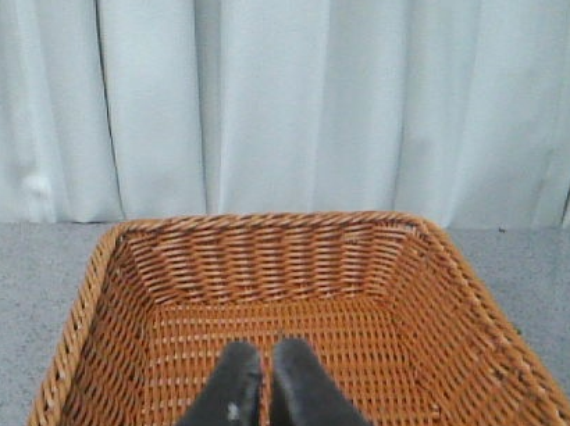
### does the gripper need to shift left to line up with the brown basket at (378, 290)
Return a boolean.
false

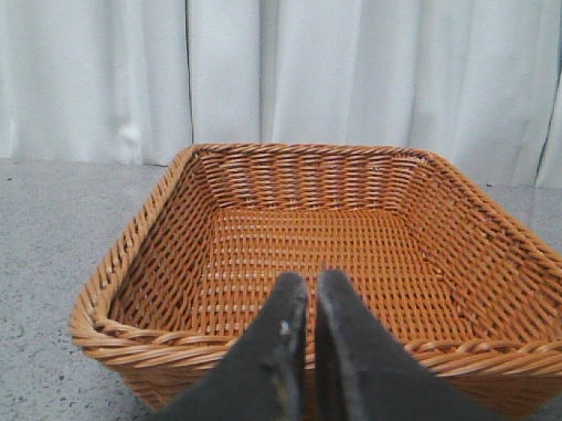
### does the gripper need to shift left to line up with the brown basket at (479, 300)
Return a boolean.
false

